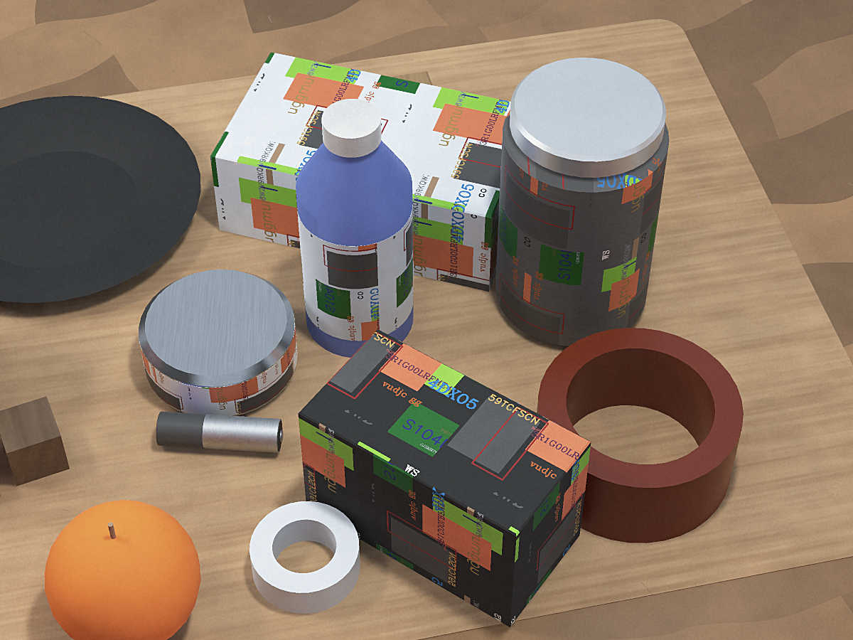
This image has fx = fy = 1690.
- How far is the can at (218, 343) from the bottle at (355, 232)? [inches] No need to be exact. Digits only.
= 4
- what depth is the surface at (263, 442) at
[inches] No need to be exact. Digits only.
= 35
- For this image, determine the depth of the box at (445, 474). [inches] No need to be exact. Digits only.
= 31
